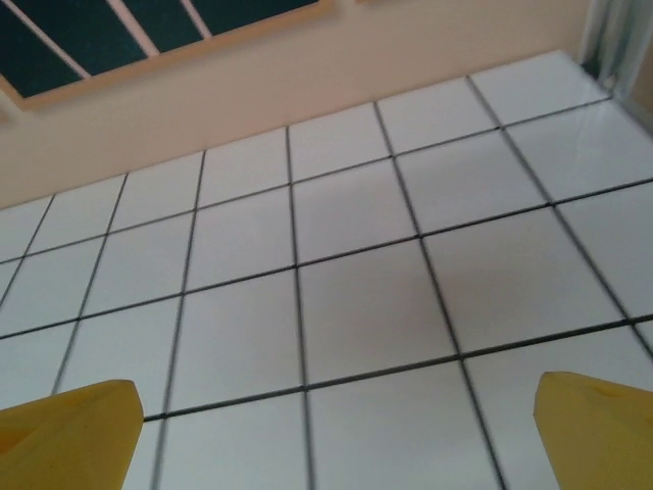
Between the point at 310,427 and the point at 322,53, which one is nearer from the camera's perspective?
the point at 310,427

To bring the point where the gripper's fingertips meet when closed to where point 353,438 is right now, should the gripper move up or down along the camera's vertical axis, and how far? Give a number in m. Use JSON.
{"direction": "down", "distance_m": 0.076}

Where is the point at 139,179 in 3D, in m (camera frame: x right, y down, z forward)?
(-0.215, -0.081, 0.461)

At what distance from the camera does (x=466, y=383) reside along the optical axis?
0.24 metres

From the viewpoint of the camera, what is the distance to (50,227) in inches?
17.60

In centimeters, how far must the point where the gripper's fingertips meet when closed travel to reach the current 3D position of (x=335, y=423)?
16.5

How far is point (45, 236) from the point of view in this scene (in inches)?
17.31

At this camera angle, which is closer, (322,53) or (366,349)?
(366,349)

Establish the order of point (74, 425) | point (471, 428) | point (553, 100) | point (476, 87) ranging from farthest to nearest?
point (476, 87), point (553, 100), point (471, 428), point (74, 425)

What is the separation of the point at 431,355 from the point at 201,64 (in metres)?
0.34

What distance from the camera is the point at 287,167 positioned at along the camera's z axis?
405 millimetres

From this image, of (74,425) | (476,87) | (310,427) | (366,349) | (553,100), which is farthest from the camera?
(476,87)

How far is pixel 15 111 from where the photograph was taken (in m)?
0.41

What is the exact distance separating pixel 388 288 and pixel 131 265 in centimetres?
24.2

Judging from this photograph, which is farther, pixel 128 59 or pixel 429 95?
pixel 429 95

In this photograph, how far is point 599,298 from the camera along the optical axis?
24.8cm

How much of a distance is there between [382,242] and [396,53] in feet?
0.69

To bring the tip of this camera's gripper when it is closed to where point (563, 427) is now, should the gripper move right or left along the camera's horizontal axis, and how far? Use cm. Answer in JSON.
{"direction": "right", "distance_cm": 4.7}

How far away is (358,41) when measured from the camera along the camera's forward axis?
39.0 cm

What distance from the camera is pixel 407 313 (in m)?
0.28

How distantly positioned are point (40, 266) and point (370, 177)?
34.6cm

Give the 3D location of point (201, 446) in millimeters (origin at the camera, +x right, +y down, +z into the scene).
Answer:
(-79, 125, 254)

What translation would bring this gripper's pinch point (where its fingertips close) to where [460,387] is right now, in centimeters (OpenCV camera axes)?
(7.7, 4.7, 14.4)

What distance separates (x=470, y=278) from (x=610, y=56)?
11.66 inches

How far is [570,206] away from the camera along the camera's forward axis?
29.4cm

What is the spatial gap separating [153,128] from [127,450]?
414 millimetres

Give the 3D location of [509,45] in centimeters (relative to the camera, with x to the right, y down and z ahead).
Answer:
(18.8, -20.8, 40.8)
